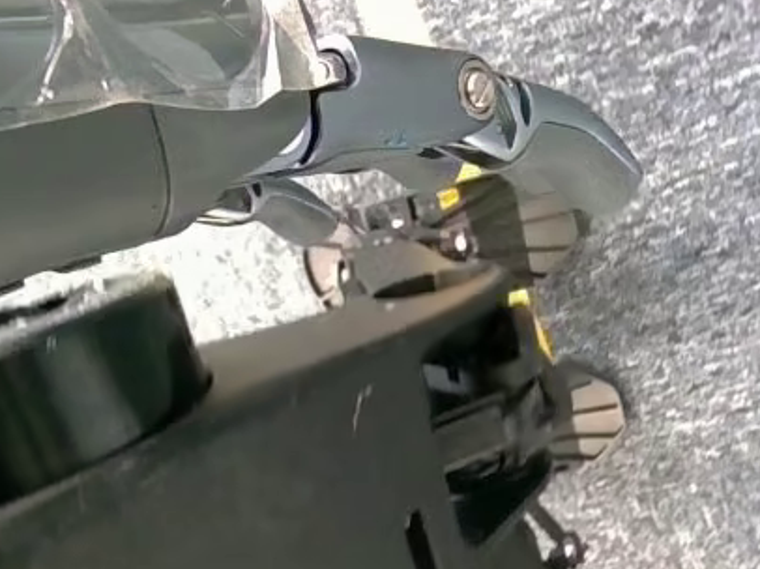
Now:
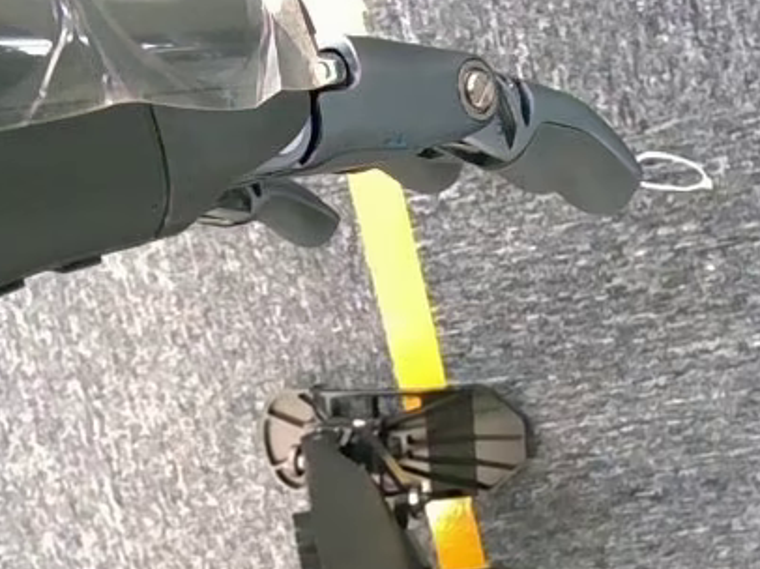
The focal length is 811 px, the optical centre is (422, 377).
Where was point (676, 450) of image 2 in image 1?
[738, 196]
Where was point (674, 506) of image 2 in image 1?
[745, 258]
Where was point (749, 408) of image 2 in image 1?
out of view
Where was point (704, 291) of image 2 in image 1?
[746, 7]
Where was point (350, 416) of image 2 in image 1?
[388, 225]
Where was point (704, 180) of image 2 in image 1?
out of view
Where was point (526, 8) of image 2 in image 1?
out of view
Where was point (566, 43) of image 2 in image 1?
out of view
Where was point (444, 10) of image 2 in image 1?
out of view
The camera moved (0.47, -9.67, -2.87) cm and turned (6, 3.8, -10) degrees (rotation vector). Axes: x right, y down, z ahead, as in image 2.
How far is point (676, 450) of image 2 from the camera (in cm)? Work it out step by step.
Same point in image 1: (738, 196)
Lens distortion: small
Without the rotation = (738, 196) rotated by (-6, -3.8, 10) degrees = (692, 337)
Parallax in y = 337 − 450 = -113 px
Pixels from centre = 337 − 377 = -40 px
Depth = (focal length × move down − pixels from centre × move ahead) / parallax = (811 × (-9.67) − (-40) × (-2.87)) / (-113) = (-7842.37 − 114.8) / (-113) = -7957.17 / (-113) = 70.4 cm
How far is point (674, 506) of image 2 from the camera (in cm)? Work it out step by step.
Same point in image 1: (745, 258)
Lens distortion: small
Without the rotation = (745, 258) rotated by (-6, -3.8, 10) degrees = (690, 397)
Parallax in y = 397 − 506 = -109 px
Pixels from centre = 397 − 377 = 20 px
Depth = (focal length × move down − pixels from centre × move ahead) / parallax = (811 × (-9.67) − 20 × (-2.87)) / (-109) = (-7842.37 − (-57.4)) / (-109) = -7784.97 / (-109) = 71.4 cm
